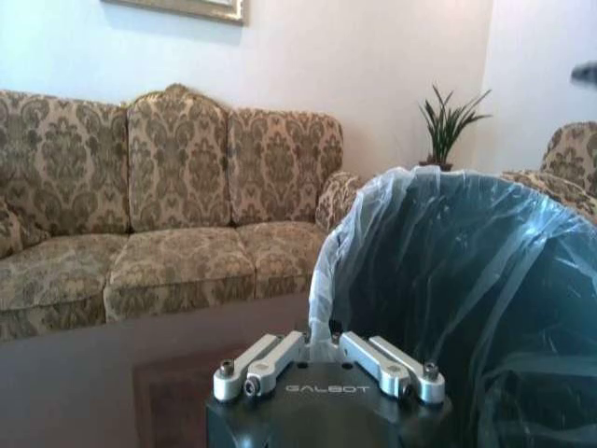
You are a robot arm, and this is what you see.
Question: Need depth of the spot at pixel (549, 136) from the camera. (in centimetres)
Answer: I'd say 237.4 cm.

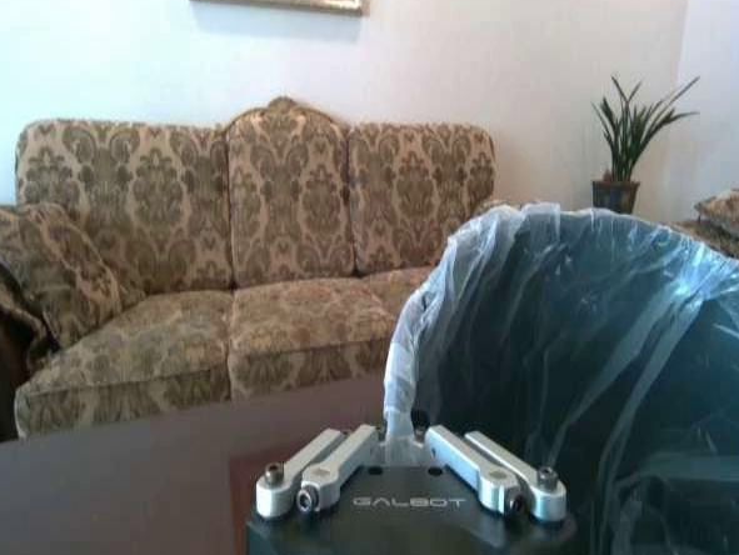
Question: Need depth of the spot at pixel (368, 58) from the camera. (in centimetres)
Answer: I'd say 209.8 cm.

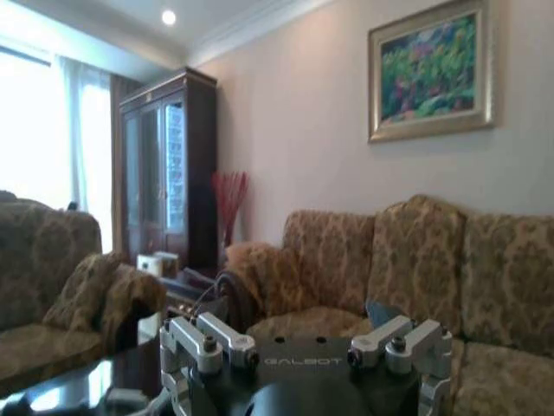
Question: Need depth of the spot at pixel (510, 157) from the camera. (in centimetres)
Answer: I'd say 169.3 cm.

